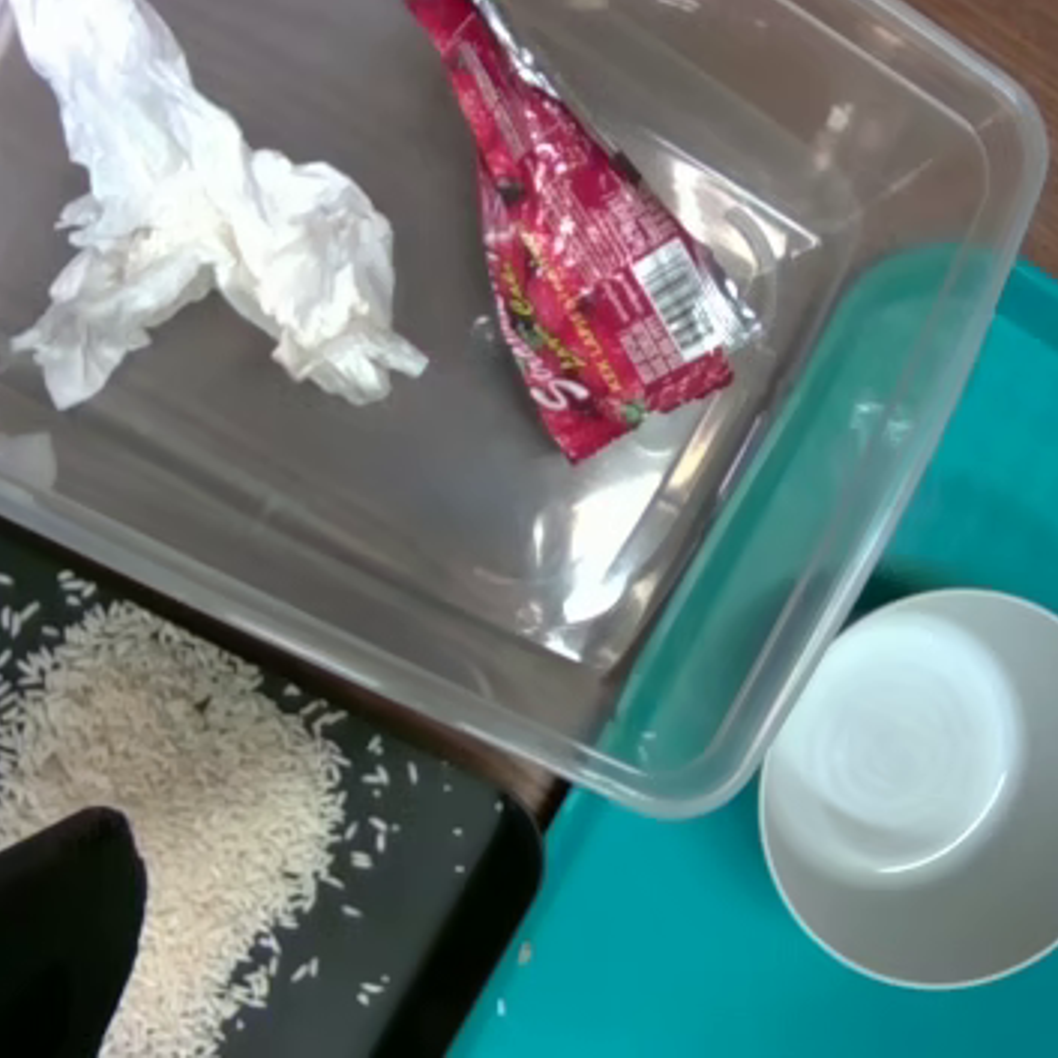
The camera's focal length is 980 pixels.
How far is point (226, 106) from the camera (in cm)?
28.9
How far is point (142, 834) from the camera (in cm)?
29.2
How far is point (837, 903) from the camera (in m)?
0.312
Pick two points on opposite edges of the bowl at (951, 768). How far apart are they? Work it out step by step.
True size ≈ 12.2 cm
Edge pixels: (845, 960), (1052, 615)
Size in the image = sqrt((1052 - 845)^2 + (960 - 615)^2) = 402 px
